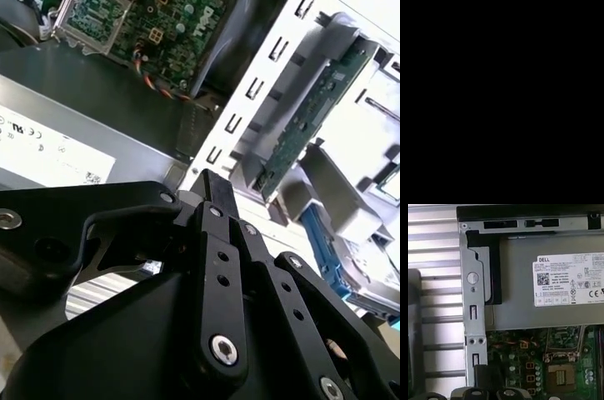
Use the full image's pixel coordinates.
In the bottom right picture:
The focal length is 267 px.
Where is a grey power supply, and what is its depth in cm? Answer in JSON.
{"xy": [569, 281], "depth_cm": 22.4}
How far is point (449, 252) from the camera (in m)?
0.377
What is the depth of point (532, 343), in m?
0.366
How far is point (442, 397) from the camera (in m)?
0.109
